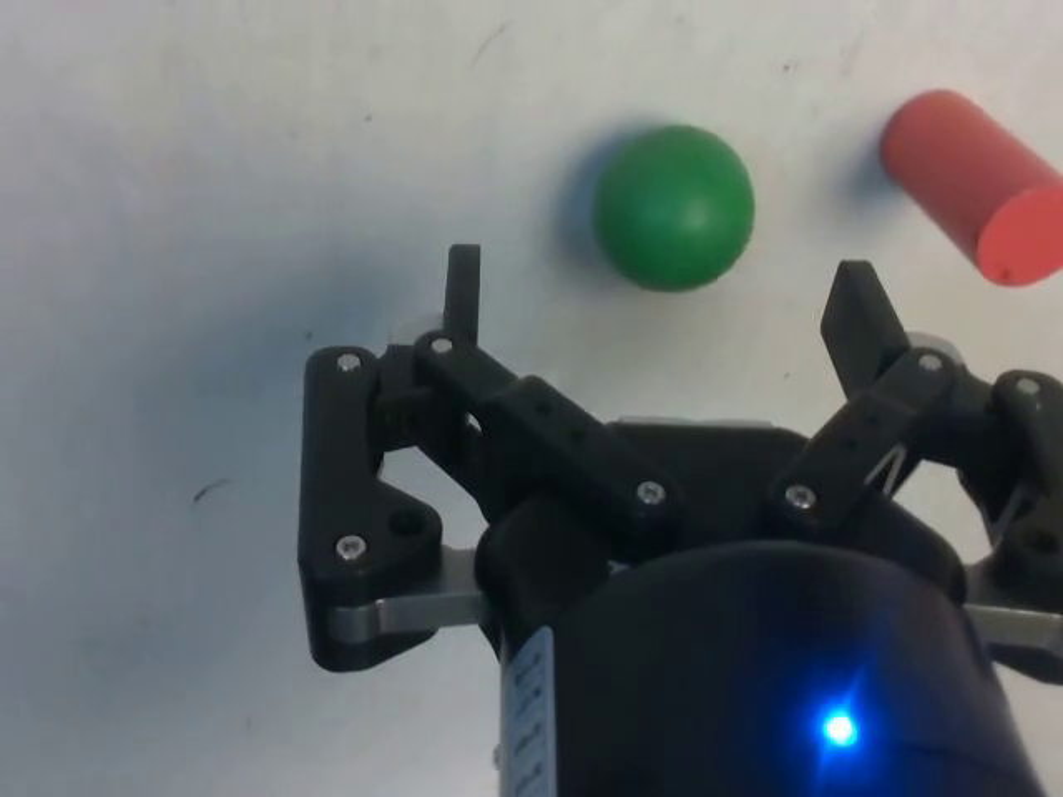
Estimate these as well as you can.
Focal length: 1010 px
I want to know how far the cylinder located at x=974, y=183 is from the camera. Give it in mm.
Looks like 255 mm.
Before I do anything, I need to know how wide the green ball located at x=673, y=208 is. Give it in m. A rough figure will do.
Somewhere near 0.04 m.
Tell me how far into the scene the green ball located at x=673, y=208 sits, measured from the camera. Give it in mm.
It's about 258 mm away.
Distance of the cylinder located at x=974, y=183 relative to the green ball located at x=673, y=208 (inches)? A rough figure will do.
About 3 in apart.
